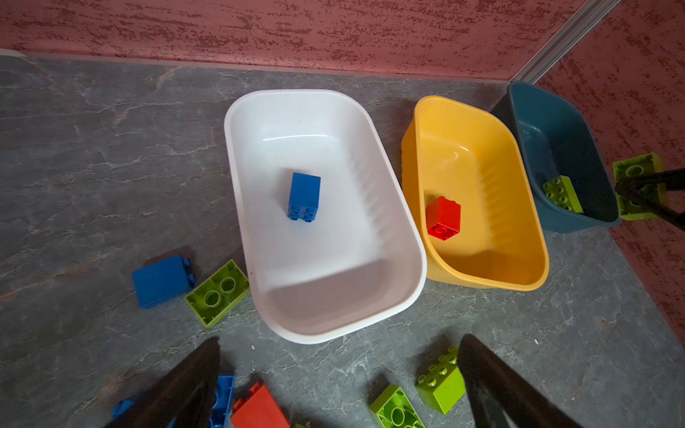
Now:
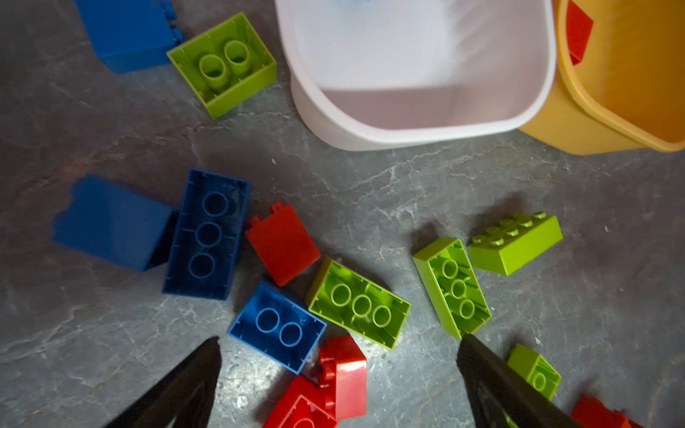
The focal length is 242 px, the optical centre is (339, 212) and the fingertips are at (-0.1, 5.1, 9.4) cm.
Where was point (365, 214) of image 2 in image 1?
[326, 375]
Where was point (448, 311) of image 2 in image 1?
out of view
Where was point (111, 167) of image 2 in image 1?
[136, 380]
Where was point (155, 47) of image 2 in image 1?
[176, 292]
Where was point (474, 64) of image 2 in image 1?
[389, 246]
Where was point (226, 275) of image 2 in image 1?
out of view
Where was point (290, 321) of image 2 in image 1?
out of view
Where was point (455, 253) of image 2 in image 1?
[401, 399]
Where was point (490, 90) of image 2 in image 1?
[399, 267]
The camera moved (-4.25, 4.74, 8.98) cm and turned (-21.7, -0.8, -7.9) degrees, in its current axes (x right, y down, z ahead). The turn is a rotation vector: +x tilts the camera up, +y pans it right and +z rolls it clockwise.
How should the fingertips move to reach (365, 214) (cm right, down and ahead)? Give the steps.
In image 1: (326, 375)
Lens distortion: small, but non-square pixels can throw off triangulation
Depth by eye ≈ 18.1 cm
Right of the camera = (x − centre x) × depth / focal length = (365 − 339) × 18.1 / 242 = 1.9 cm
Down from the camera = (y − centre y) × depth / focal length = (214 − 212) × 18.1 / 242 = 0.1 cm
From the fingertips = (right, down, depth) − fingertips = (1.9, 0.1, 18.1) − (-0.1, 5.1, 9.4) = (2.0, -5.0, 8.7) cm
If I closed now, would that point be between the fingertips? no
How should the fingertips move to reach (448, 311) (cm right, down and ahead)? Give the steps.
In image 1: out of view, so can't triangulate
Depth by eye ≈ 17.2 cm
Right of the camera ≈ 7.8 cm
Down from the camera ≈ 6.6 cm
From the fingertips = (right, down, depth) − fingertips = (7.8, 6.6, 17.2) − (-0.1, 5.1, 9.4) = (7.9, 1.5, 7.8) cm
If I closed now, would that point be between the fingertips? no
